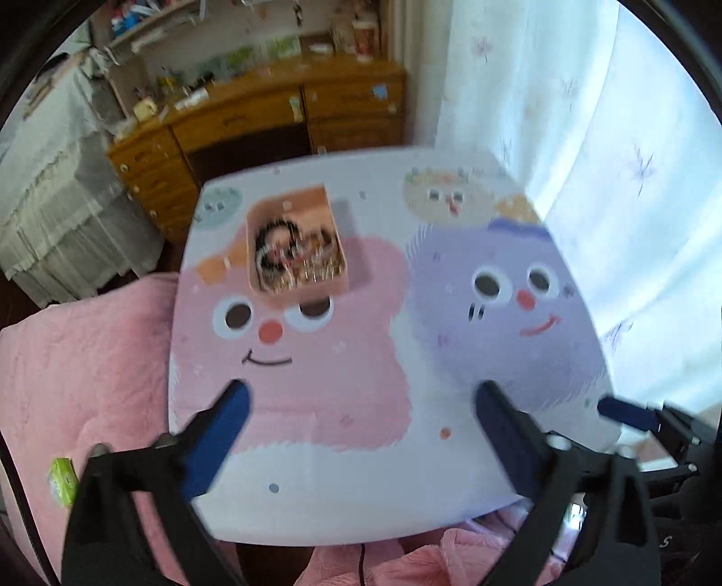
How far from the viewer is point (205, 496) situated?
25.9 cm

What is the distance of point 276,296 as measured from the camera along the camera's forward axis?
1.114 feet

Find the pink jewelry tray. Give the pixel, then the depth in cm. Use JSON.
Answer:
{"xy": [336, 281], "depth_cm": 34.5}

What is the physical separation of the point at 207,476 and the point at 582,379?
45.5 cm

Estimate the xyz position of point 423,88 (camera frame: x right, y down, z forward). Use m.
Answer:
(0.187, -0.635, 0.613)

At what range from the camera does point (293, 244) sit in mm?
396

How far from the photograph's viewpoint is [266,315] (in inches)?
14.56

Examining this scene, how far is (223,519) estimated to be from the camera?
24.6cm

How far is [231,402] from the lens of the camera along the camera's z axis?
0.094 m

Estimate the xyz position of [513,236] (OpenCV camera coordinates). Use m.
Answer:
(0.267, -0.121, 0.420)

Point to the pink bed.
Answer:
(90, 360)

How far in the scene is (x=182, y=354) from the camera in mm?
347

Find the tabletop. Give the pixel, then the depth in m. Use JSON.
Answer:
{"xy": [315, 473], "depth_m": 0.280}

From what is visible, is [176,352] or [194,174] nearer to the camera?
[176,352]

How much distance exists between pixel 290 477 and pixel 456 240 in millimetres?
413

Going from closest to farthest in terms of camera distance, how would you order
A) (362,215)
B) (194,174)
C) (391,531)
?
(391,531)
(362,215)
(194,174)

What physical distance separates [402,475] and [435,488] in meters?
0.044

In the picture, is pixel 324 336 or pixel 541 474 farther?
pixel 324 336

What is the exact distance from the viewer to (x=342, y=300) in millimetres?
376

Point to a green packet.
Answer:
[62,480]

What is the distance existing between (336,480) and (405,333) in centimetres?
20.2
